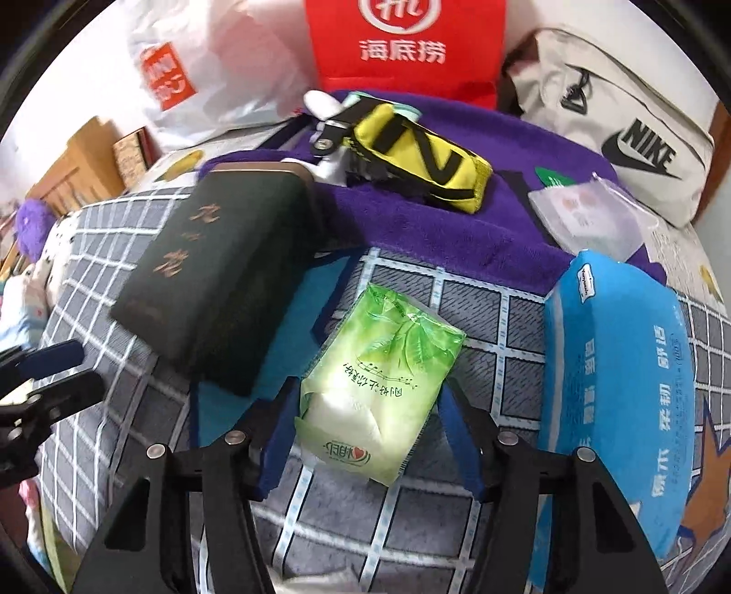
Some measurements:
Question: What's the grasp width for the green-and-white snack packet at (374, 380)?
Answer: 5.3 centimeters

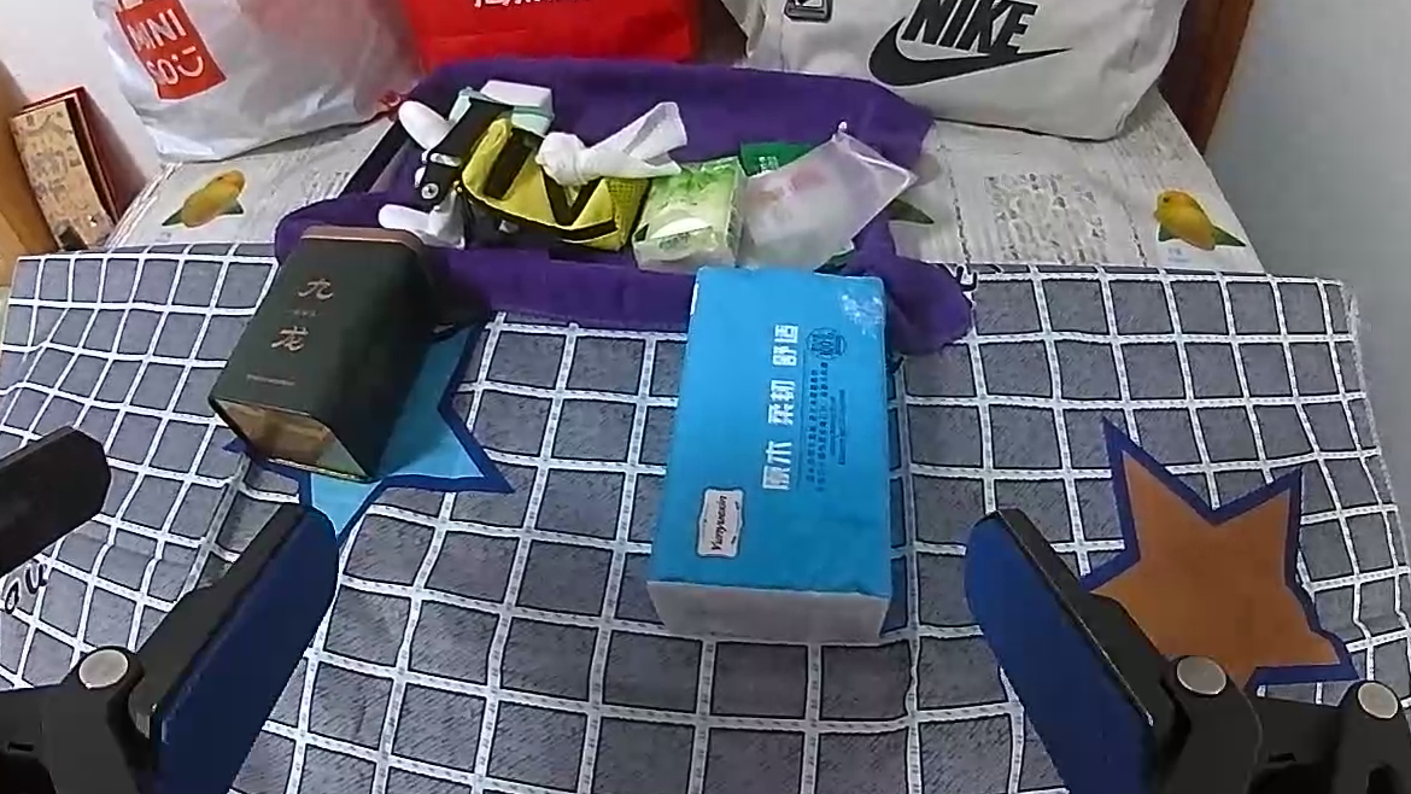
Question: What's the grasp width for the green packet at (686, 226)?
Answer: 5.5 centimeters

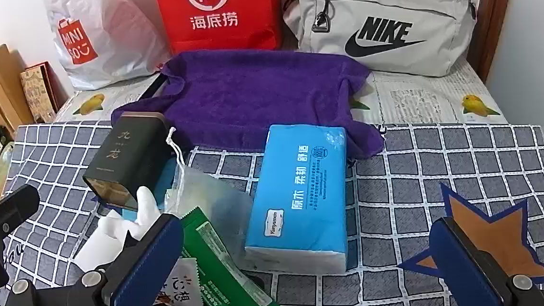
Question: What's the grasp width for the blue tissue pack at (298, 233)?
Answer: 8.4 centimeters

